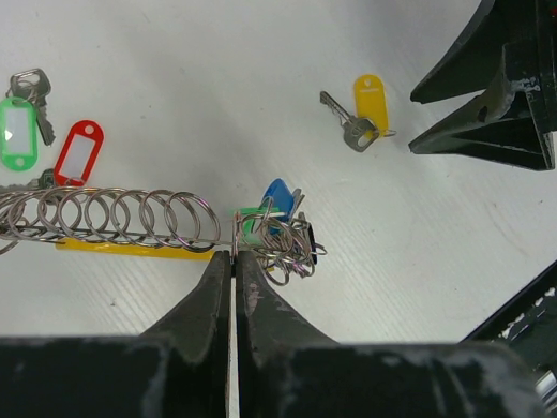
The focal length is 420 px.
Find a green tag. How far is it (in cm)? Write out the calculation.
Position in the image: (17, 139)
Edges: (16, 97), (19, 170)
Apparent span = √((19 - 16)² + (170 - 97)²) = 73 px
Actual span ≈ 4.9 cm
Distance from the camera = focal length × actual span / apparent span = 420 × 4.9 / 73 = 28.2 cm
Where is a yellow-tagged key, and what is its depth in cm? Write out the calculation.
Position in the image: (370, 95)
Edges: (364, 75), (376, 126)
Apparent span = √((376 - 364)² + (126 - 75)²) = 52 px
Actual span ≈ 3.9 cm
Distance from the camera = focal length × actual span / apparent span = 420 × 3.9 / 52 = 31.5 cm
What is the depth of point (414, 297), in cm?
30.6
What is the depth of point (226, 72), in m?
0.299
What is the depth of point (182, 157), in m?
0.291
